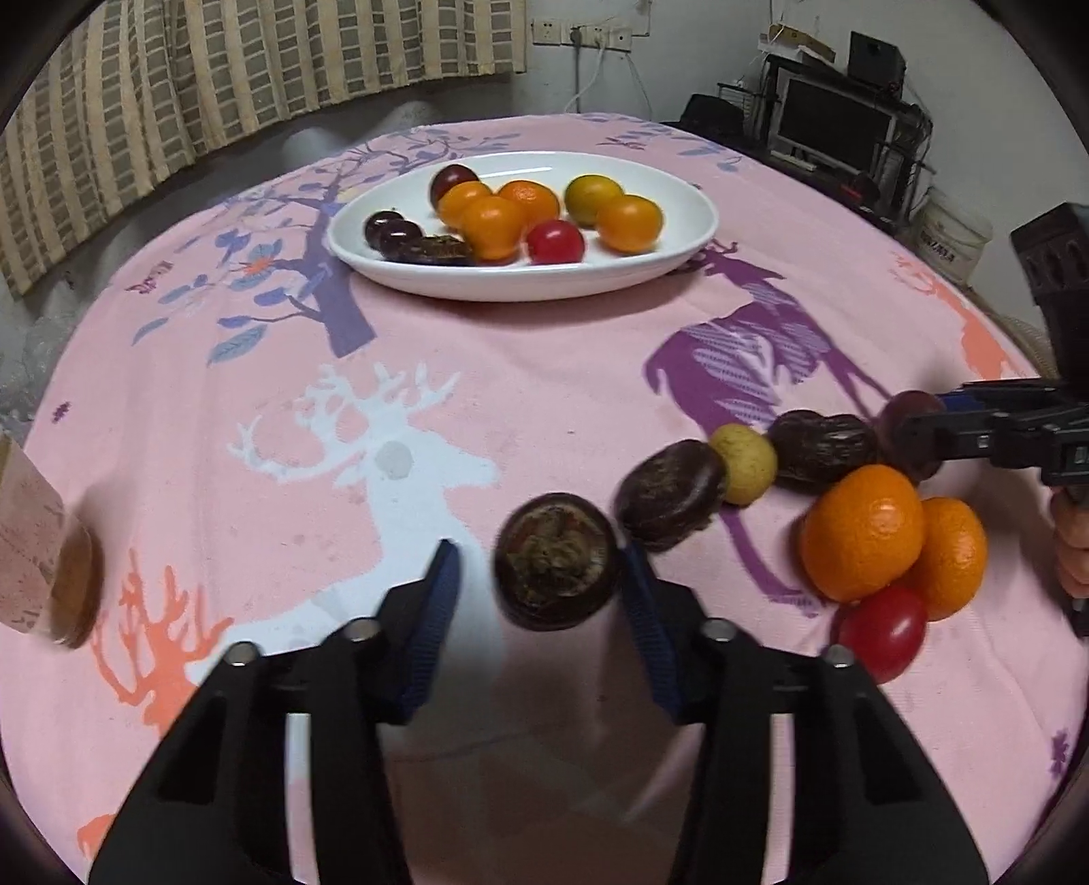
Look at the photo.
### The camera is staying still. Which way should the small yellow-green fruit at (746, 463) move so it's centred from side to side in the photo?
Left.

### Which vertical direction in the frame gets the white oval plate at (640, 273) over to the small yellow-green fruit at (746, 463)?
Down.

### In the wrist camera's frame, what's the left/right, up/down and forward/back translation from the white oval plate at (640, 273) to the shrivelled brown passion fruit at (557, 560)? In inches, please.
2in to the left; 4in down; 3in back.

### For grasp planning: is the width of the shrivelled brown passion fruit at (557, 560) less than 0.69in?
Nope.

